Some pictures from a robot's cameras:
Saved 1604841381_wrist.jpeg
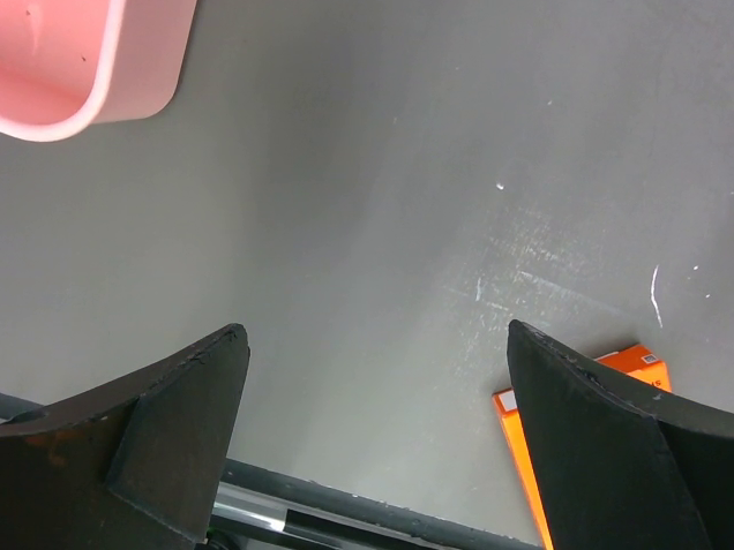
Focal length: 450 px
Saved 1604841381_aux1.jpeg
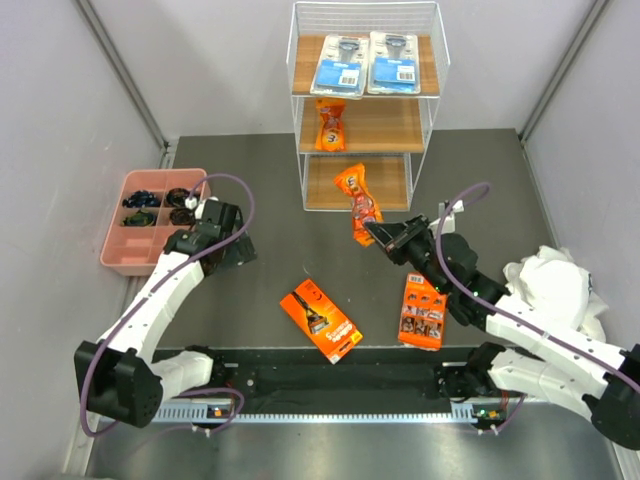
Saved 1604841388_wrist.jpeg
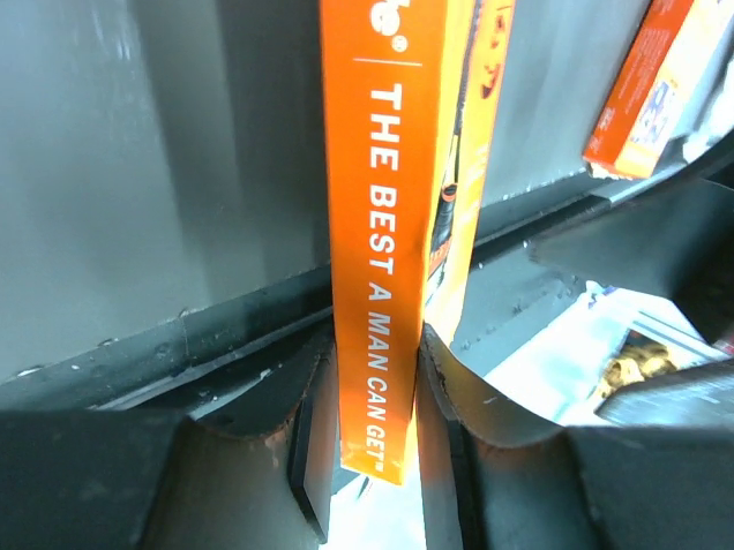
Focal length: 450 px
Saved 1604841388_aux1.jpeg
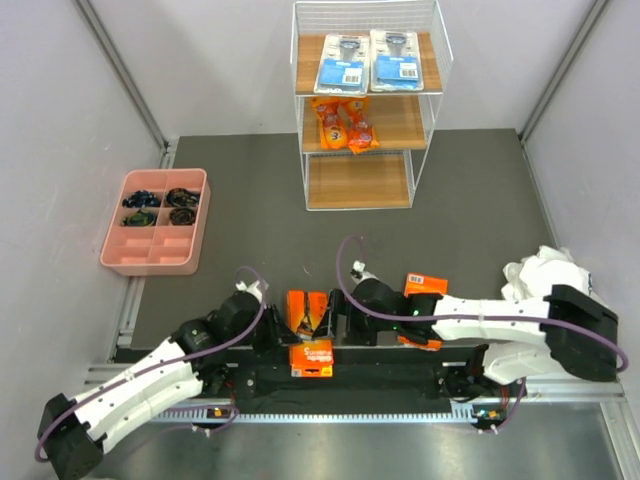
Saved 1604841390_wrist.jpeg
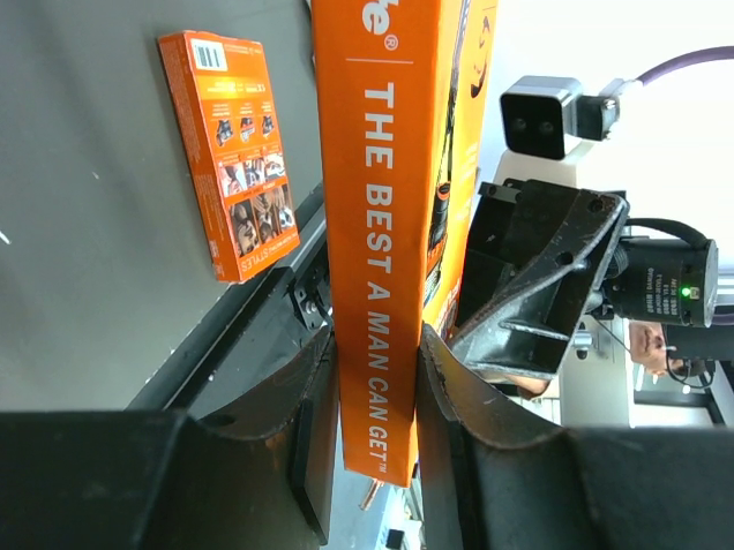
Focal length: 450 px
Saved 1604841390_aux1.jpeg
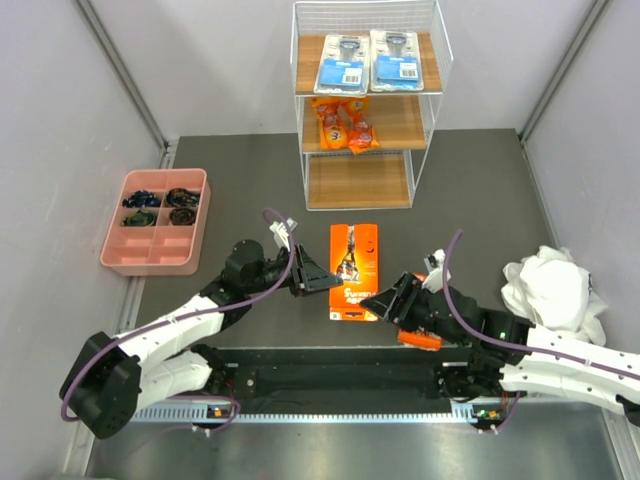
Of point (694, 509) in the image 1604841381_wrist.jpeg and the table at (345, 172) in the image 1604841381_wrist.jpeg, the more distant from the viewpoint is the table at (345, 172) in the image 1604841381_wrist.jpeg.
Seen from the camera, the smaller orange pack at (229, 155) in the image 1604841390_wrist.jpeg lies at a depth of 0.330 metres.
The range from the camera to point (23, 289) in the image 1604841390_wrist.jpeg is 0.217 metres.
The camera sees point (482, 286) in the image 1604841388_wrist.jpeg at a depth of 0.283 metres.
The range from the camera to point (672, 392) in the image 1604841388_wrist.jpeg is 0.131 metres.
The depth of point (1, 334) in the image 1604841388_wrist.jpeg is 0.106 metres.
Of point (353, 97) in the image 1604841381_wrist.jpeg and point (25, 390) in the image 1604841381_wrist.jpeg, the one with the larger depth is point (25, 390) in the image 1604841381_wrist.jpeg.
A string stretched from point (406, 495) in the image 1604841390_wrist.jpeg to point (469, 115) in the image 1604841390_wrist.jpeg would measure 0.806 metres.
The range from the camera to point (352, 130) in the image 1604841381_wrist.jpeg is 0.239 metres.
